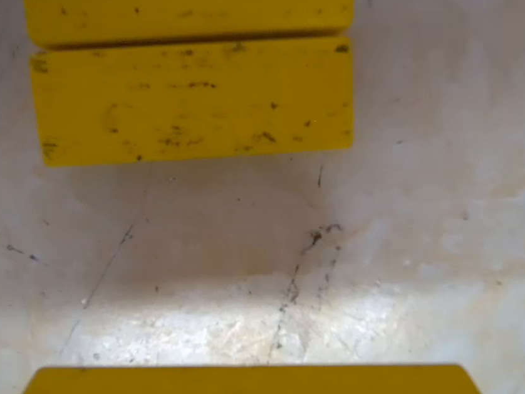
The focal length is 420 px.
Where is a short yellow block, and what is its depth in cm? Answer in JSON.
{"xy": [148, 103], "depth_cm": 11.8}
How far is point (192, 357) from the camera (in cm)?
14.6
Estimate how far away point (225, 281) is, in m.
0.142
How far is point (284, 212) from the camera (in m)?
0.140
